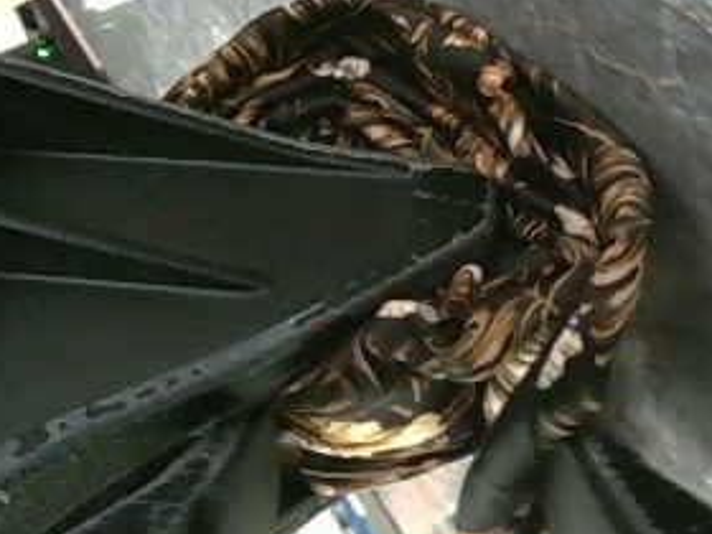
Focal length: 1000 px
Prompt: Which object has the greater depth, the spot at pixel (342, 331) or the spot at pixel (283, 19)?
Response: the spot at pixel (283, 19)

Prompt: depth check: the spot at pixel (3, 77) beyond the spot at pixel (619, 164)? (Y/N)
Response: Y

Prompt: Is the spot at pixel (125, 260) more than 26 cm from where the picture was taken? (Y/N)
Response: N

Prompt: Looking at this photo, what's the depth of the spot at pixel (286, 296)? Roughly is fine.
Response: 13 cm

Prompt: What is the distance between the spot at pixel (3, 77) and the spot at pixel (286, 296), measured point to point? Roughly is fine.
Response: 5 cm

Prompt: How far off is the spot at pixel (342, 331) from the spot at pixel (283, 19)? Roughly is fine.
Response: 5 cm

